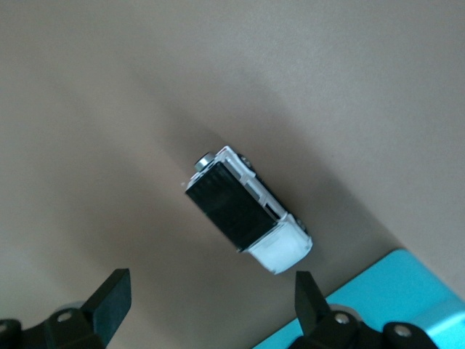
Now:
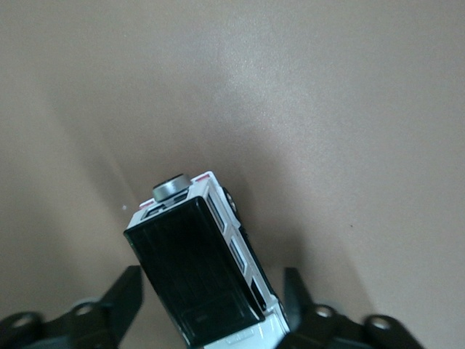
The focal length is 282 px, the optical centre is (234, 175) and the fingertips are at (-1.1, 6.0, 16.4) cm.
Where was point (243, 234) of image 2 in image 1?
[258, 178]
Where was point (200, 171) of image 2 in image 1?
[221, 146]
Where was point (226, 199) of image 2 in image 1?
[240, 160]
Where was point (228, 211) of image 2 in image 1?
[243, 167]
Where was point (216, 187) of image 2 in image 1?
[231, 154]
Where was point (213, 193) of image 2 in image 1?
[230, 158]
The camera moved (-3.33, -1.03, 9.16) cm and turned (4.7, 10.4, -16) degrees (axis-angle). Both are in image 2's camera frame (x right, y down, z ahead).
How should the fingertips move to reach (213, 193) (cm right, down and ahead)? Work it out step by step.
Match in image 1: (230, 158)
Lens distortion: small
Corrected for the turn = (230, 158) rotated by (-4.7, -10.4, 16) degrees = (181, 173)
Shift in x = 181 - 213 = -32 px
Pixels from centre = 181 - 234 = -53 px
Depth = (focal length · move right - pixels from centre · move ahead) / shift = (282 · (-3.33) - (-53) · 9.16) / (-32) = (-939.06 - (-485.48)) / (-32) = -453.58 / (-32) = 14.2 cm
Right of the camera = (x - centre x) · depth / focal length = (213 - 234) · 14.2 / 282 = -1.1 cm
Down from the camera = (y - centre y) · depth / focal length = (193 - 175) · 14.2 / 282 = 0.9 cm
Offset = (right, down, depth) - fingertips = (-1.1, 0.9, 14.2) - (-1.1, 6.0, 16.4) = (0.0, -5.1, -2.2) cm
Between the fingers? no
